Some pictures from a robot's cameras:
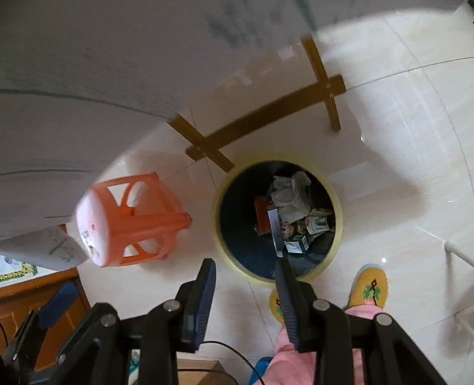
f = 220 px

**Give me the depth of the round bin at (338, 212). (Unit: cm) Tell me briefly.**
Close to 31 centimetres.

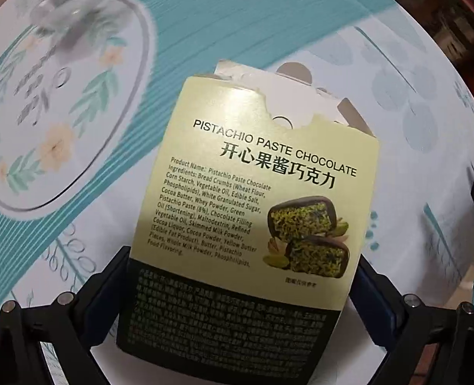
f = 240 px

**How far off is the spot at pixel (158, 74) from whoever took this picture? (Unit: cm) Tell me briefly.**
About 12 centimetres from the camera.

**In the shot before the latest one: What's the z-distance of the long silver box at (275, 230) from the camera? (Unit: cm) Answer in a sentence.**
I'd say 48 centimetres.

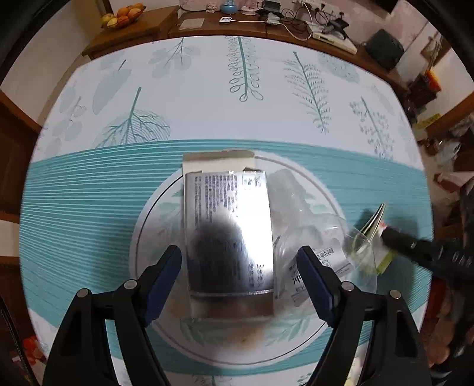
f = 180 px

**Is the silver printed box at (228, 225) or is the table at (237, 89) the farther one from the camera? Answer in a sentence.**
The table is farther.

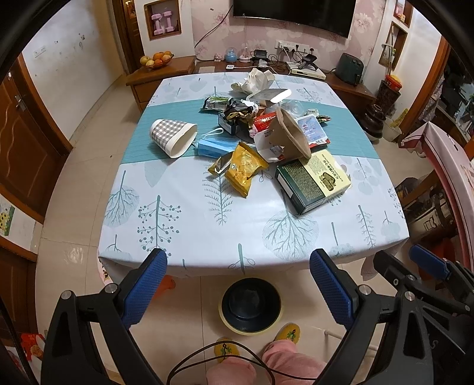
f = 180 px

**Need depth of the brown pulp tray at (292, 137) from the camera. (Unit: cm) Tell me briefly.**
Somewhere near 26 centimetres.

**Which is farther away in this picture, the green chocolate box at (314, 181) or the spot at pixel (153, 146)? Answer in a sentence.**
The spot at pixel (153, 146) is deeper.

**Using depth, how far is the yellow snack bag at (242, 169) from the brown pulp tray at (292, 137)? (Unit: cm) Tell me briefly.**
Roughly 10 centimetres in a straight line.

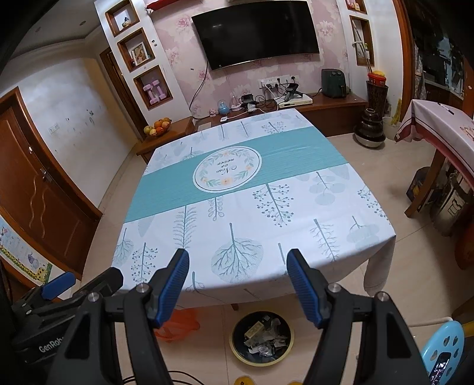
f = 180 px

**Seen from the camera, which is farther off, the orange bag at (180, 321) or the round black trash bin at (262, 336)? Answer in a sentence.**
I think the orange bag.

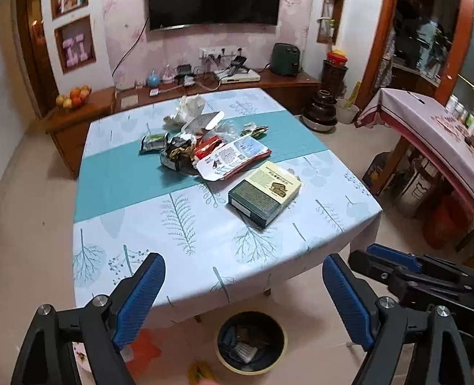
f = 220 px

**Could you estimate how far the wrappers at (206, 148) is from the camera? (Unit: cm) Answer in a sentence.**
The camera is 48 centimetres from the wrappers at (206, 148).

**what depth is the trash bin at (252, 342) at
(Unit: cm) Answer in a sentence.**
It's 74 centimetres away.

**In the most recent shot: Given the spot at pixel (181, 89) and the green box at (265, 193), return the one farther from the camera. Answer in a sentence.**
The spot at pixel (181, 89) is the farther one.

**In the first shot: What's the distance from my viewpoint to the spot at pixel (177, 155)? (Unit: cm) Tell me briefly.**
Roughly 76 centimetres from the viewpoint.

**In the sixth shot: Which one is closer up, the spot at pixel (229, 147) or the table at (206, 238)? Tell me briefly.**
The table at (206, 238), it seems.

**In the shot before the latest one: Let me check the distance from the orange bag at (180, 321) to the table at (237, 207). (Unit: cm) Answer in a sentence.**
That's roughly 69 centimetres.

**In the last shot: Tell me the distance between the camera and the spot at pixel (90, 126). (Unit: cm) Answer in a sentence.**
Its depth is about 61 centimetres.

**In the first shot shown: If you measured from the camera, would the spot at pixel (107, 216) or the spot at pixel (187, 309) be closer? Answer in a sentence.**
The spot at pixel (187, 309) is the nearer one.

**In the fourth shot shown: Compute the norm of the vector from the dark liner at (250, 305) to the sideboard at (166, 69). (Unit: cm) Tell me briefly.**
~157 centimetres

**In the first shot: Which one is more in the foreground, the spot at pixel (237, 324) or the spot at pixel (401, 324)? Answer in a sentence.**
That would be the spot at pixel (401, 324).

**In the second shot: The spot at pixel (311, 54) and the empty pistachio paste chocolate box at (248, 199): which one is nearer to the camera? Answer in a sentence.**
That would be the empty pistachio paste chocolate box at (248, 199).

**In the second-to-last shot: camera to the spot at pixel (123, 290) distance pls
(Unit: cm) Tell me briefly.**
33 centimetres, roughly.

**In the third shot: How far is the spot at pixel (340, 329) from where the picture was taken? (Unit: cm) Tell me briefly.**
Somewhere near 5 centimetres.

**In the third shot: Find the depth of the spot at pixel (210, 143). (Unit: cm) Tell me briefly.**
16 centimetres or so.

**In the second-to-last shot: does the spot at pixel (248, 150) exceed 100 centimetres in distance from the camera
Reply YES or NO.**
NO

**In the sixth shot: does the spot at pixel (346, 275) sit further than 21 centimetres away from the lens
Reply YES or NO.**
NO

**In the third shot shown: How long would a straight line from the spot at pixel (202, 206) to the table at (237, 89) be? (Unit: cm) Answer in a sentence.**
I get 14 centimetres.

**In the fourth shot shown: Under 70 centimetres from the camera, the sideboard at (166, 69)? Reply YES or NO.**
NO

